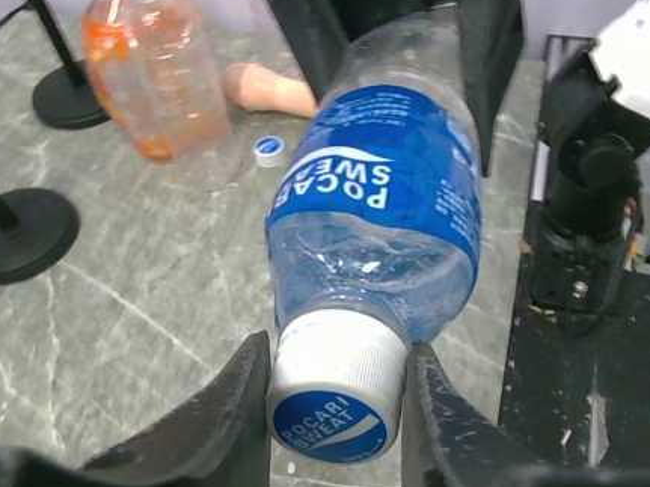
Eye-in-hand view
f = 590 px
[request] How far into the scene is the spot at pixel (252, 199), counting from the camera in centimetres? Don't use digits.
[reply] Fifty-seven centimetres
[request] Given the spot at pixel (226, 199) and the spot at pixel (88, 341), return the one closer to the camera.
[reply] The spot at pixel (88, 341)
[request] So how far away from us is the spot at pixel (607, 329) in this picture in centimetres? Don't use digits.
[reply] Forty-four centimetres
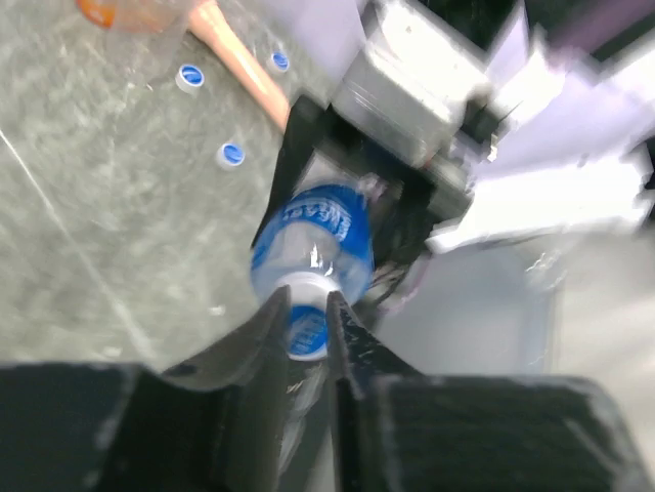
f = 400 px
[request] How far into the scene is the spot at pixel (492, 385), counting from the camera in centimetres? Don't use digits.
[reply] Three centimetres
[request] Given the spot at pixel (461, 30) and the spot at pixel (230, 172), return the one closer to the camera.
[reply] The spot at pixel (461, 30)
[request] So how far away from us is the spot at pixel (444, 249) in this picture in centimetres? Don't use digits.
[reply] Forty-five centimetres
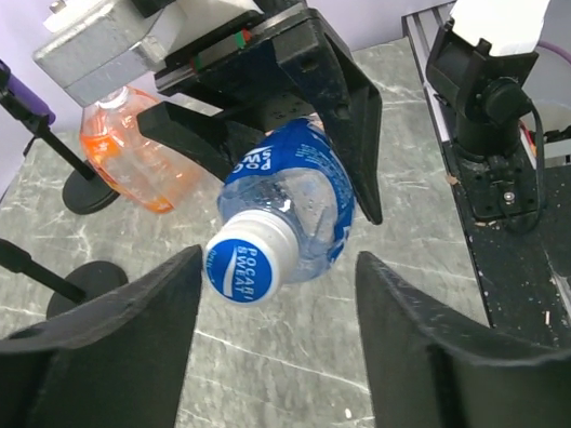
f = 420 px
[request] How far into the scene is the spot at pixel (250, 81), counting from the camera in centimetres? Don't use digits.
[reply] Twenty centimetres
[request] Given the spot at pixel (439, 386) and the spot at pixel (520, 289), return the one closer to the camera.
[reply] The spot at pixel (439, 386)
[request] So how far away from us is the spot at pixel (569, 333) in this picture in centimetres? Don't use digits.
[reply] Thirty-five centimetres
